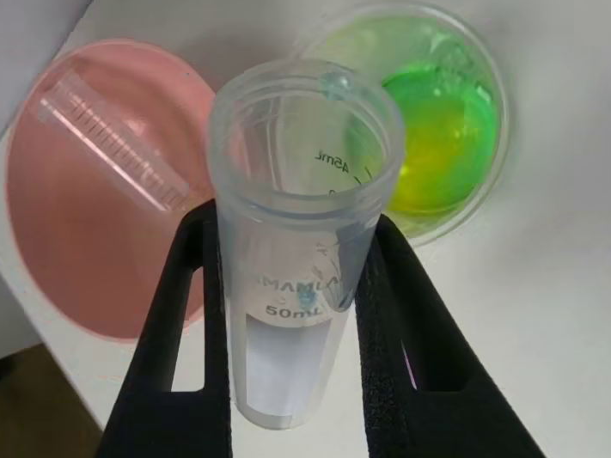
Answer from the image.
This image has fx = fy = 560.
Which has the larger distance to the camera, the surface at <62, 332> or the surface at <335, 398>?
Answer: surface at <62, 332>
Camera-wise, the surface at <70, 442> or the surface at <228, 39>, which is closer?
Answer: surface at <228, 39>
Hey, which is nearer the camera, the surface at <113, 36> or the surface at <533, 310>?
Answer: surface at <533, 310>
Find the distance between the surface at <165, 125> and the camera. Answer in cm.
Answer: 31.7
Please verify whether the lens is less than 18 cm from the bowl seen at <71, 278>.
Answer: no
